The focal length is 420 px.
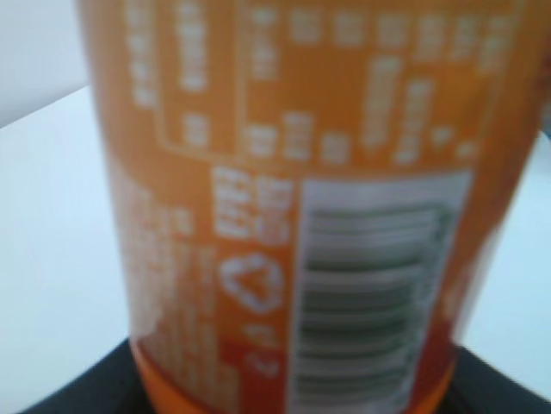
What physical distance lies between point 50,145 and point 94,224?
13.4cm

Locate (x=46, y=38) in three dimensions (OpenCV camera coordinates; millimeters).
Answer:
(-288, -194, 529)

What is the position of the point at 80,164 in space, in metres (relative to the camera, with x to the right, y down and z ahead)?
(-0.171, -0.027, 0.368)

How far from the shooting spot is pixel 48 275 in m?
0.257

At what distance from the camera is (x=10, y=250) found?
270 mm

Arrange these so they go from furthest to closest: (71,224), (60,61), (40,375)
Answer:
(60,61) > (71,224) > (40,375)

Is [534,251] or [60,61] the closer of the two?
[534,251]

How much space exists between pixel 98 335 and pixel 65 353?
0.017m

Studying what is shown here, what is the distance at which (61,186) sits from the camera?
337 millimetres

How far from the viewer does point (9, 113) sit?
51.5cm

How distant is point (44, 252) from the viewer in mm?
275

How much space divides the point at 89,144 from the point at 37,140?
0.152ft

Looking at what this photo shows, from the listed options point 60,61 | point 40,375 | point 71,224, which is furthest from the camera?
point 60,61

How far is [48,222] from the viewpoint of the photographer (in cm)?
30.0

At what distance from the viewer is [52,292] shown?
0.246 metres

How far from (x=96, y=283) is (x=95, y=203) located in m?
0.089

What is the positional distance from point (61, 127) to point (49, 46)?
180mm

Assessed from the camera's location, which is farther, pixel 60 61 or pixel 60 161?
pixel 60 61

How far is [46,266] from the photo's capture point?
26.4 centimetres

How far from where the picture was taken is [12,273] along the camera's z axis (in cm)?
25.3

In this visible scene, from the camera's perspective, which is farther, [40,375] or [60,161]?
[60,161]

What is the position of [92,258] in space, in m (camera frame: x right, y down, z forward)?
(-0.119, 0.041, 0.273)

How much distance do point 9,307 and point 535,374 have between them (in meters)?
0.271
